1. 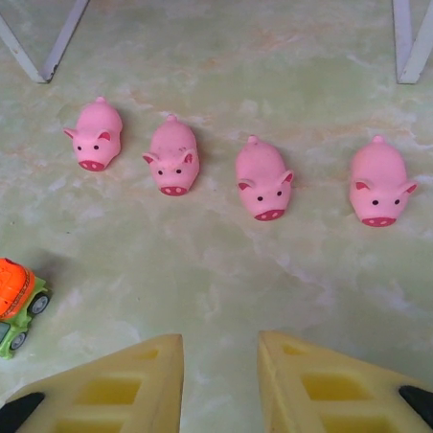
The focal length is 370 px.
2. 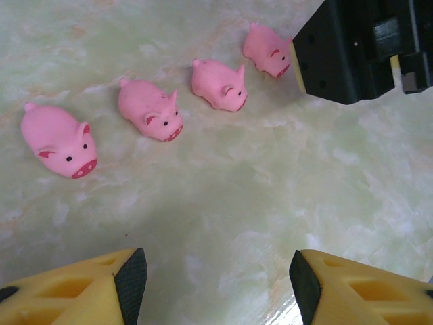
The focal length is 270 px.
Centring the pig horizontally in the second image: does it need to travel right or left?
right

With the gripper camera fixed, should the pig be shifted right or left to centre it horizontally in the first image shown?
right

